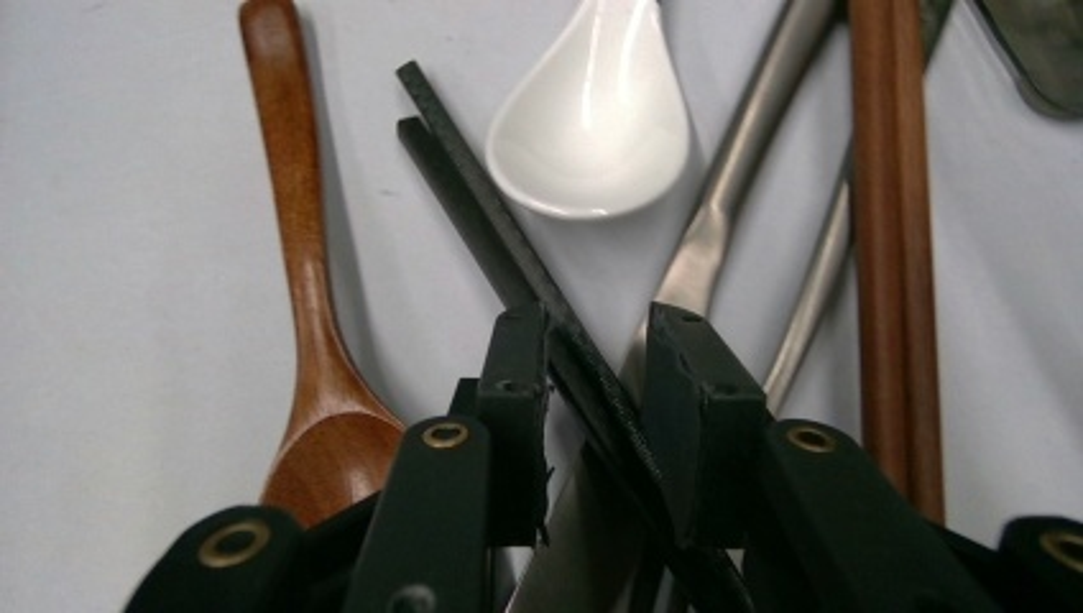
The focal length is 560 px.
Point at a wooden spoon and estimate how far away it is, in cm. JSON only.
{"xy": [343, 432], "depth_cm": 10.3}
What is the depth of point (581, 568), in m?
0.10
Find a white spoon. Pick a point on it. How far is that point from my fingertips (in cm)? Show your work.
Where the fingertips would meet: pixel (584, 339), depth ≈ 11.2 cm
White spoon: pixel (588, 144), depth ≈ 12.5 cm
Ahead = object depth - fingertip depth = 12.5 - 11.2 = 1.3 cm
Right of the fingertips ≈ 0.2 cm
Down from the fingertips ≈ -4.3 cm
Total distance = √(ahead² + right² + down²) = √(1.3² + 0.2² + (-4.3)²) = 4.5 cm
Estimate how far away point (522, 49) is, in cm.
14.5
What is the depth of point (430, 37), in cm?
14.9
